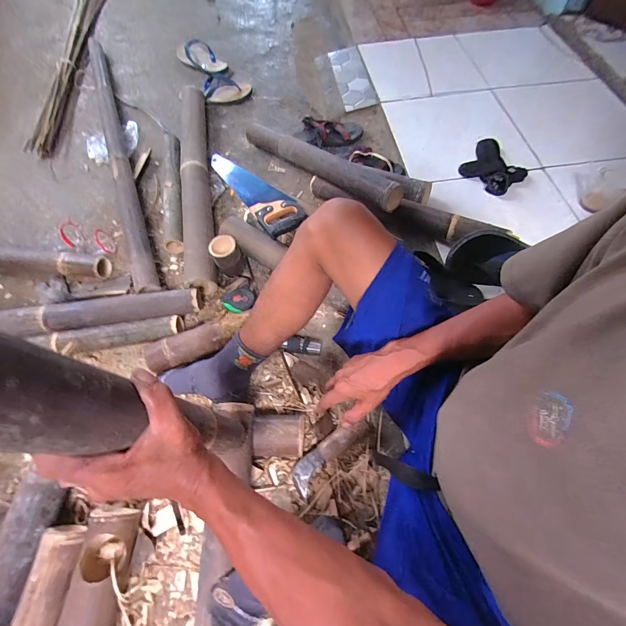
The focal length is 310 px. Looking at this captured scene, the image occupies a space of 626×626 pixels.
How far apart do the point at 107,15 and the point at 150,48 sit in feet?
1.364

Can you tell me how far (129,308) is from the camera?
73.1 centimetres

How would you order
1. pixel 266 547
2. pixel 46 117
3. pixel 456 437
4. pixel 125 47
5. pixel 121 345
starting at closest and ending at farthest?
pixel 266 547
pixel 456 437
pixel 121 345
pixel 46 117
pixel 125 47

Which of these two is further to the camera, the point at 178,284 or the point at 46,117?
the point at 46,117

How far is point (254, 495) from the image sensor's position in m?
0.301

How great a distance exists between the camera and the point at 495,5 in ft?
4.622

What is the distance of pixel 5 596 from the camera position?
49.4 centimetres

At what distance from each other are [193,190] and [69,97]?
2.730 feet

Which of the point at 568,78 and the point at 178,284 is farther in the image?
the point at 568,78

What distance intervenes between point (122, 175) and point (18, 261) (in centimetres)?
36.3

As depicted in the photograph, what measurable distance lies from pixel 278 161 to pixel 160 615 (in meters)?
1.150

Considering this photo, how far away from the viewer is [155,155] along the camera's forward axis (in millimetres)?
1060

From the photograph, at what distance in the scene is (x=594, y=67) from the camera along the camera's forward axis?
1137 mm

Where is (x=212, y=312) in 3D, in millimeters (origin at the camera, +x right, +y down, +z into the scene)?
(-261, -1, 804)

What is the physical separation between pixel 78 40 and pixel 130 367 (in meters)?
1.482

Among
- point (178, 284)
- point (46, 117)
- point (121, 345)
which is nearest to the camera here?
point (121, 345)

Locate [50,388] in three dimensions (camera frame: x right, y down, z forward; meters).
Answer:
(-0.156, 0.045, 0.184)

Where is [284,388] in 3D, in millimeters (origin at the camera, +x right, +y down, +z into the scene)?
(-66, 176, 723)

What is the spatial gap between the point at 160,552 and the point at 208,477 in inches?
17.39

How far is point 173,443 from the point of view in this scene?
285 millimetres

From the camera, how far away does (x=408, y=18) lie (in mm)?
1296

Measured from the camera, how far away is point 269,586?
0.264m

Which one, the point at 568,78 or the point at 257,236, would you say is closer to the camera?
the point at 257,236
